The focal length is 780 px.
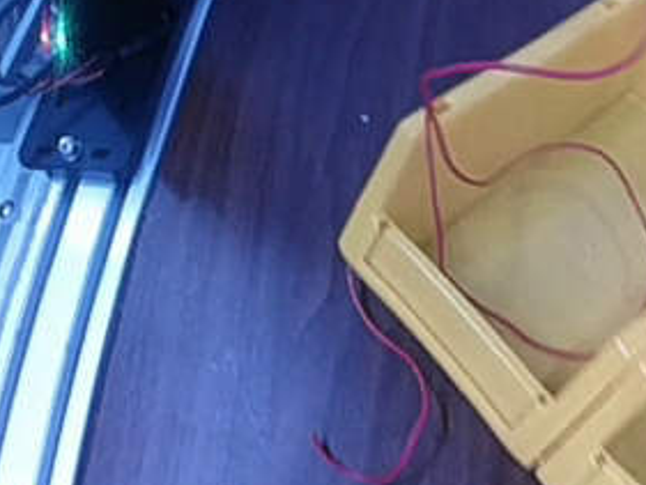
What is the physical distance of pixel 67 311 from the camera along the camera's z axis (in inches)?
14.20

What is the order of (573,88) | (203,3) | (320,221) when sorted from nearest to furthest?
(573,88)
(320,221)
(203,3)

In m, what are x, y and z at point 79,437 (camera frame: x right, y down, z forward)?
(-0.109, 0.088, 0.331)

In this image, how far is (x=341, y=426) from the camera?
12.49 inches

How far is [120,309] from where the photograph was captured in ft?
1.174

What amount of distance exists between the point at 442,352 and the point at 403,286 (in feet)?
0.101

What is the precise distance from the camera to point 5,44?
45.0 cm

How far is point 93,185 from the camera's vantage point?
15.43 inches

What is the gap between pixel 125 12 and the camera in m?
0.395

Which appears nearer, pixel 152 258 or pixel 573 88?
pixel 573 88

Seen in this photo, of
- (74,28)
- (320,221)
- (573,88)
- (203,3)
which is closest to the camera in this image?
(573,88)

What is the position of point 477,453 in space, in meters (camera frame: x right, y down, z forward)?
(0.059, 0.086, 0.303)

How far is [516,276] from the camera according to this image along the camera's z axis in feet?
1.089

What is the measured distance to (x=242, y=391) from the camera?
1.087ft

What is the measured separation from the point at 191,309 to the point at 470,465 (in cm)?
14.0

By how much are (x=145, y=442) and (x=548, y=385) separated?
0.561 feet

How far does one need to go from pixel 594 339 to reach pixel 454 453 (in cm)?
7.6

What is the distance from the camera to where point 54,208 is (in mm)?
388

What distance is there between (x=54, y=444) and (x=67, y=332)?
54mm

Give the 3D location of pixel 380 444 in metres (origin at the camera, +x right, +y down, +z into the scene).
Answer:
(0.021, 0.082, 0.311)

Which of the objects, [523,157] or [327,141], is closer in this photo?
[523,157]

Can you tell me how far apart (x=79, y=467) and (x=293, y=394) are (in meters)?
0.101

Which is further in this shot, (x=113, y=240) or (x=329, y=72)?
(x=329, y=72)
